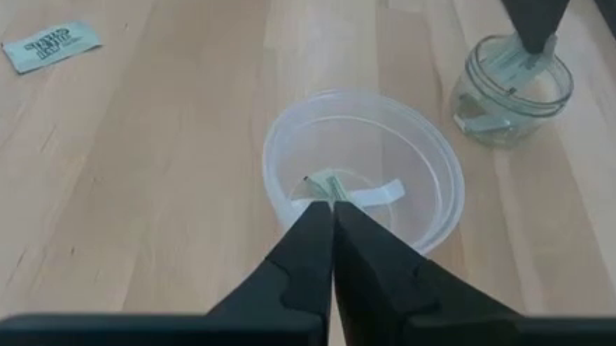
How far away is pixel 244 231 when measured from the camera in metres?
0.263

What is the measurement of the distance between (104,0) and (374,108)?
0.244 meters

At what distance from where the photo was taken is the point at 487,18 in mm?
432

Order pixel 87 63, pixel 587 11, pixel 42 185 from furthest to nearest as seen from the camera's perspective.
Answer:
pixel 587 11 > pixel 87 63 > pixel 42 185

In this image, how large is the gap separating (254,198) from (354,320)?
7.72 inches

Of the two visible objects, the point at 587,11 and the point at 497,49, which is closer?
the point at 497,49

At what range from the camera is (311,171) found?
28.8 cm

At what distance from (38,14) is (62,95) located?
9.2 centimetres

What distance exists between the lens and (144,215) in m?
0.258

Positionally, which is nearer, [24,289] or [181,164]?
[24,289]

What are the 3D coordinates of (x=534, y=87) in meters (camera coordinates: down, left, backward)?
(-0.061, -0.162, -0.332)

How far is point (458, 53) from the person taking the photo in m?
0.394

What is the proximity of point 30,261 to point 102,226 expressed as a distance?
0.130ft

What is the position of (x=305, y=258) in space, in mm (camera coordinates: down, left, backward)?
(14, 0, -76)

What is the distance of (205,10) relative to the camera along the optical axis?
0.370 m

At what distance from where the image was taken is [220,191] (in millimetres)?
275

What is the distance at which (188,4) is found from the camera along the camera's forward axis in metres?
0.371

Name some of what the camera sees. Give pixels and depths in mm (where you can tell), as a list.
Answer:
- wider whitish cup (433,167): 261 mm
- sachet (370,199)
- little clear cup (514,93)
